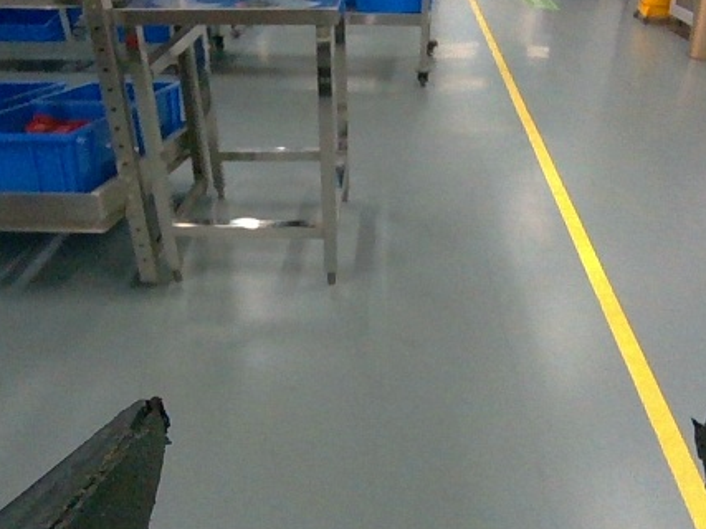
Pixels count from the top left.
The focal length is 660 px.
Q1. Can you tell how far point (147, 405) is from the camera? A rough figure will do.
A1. 10cm or so.

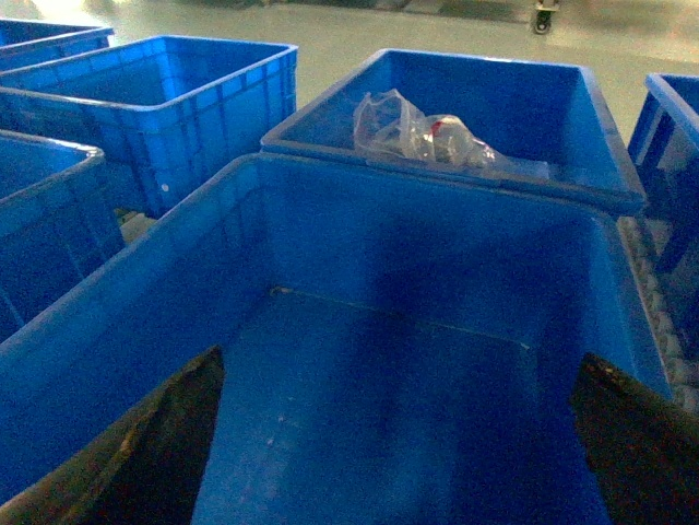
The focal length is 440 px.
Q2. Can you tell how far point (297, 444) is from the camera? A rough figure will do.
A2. 36cm or so.

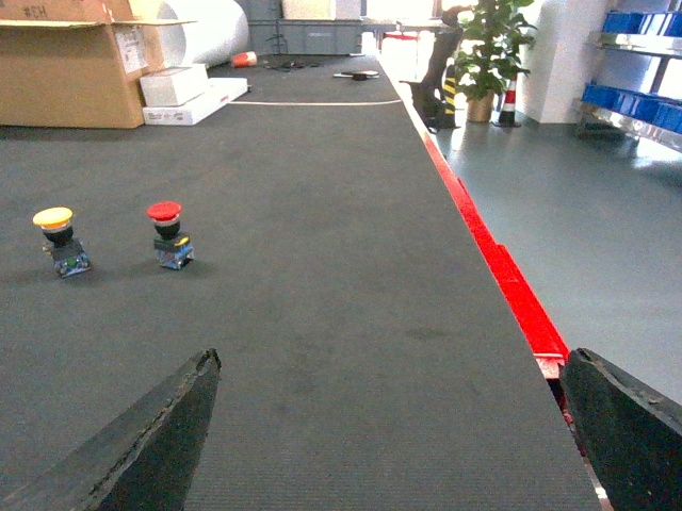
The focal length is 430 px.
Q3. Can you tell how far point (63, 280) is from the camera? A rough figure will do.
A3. 51cm or so.

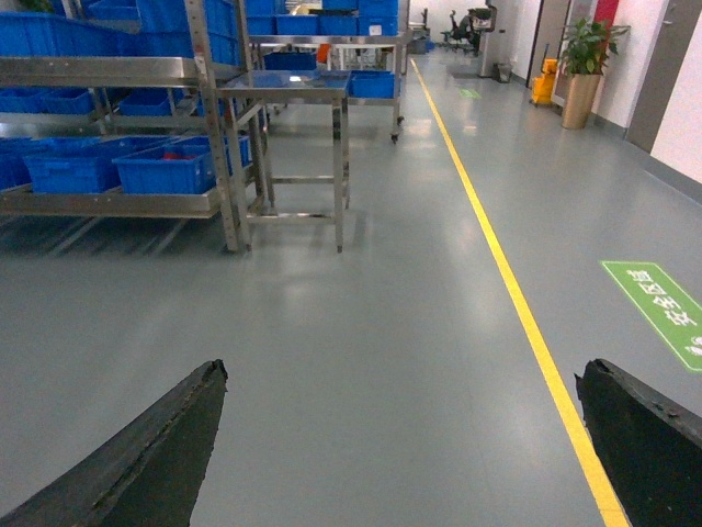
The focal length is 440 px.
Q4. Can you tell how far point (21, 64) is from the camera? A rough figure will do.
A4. 165cm or so.

